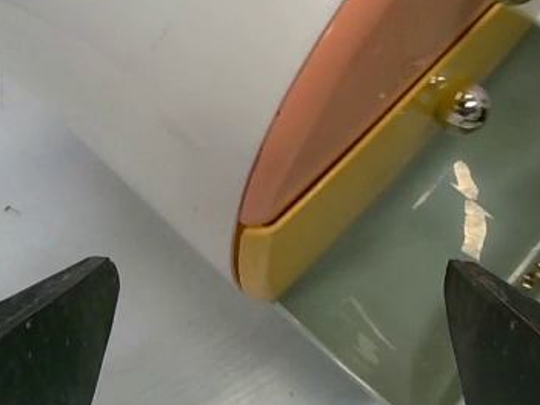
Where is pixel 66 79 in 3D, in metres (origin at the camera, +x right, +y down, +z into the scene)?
(-0.068, -0.041, 0.206)

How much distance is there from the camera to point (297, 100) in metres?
0.150

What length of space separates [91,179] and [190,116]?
0.230 metres

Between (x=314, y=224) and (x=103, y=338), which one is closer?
(x=103, y=338)

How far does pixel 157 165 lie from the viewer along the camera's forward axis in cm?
19.5

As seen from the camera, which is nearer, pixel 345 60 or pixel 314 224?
pixel 345 60

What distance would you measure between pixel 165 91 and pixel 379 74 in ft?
0.198

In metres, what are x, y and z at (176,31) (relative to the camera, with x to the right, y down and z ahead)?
(-0.025, -0.045, 0.160)

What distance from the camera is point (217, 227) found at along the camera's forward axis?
0.627ft

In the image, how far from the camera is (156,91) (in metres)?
0.173

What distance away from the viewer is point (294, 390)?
331 mm

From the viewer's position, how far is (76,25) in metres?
0.184

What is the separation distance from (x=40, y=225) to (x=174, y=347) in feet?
0.365

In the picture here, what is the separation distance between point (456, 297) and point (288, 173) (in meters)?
0.058

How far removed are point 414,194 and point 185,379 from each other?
6.49 inches

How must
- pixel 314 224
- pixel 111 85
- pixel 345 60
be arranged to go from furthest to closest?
1. pixel 314 224
2. pixel 111 85
3. pixel 345 60

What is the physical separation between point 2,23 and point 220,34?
10.4cm

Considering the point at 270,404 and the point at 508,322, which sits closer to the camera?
the point at 508,322

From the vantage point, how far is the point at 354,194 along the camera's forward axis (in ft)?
0.765

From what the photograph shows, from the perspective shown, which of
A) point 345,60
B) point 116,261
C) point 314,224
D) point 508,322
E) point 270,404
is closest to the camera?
point 508,322

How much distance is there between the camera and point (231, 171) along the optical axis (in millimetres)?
169

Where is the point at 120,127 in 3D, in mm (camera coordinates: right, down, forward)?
(-48, -24, 198)

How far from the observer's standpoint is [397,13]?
153 mm
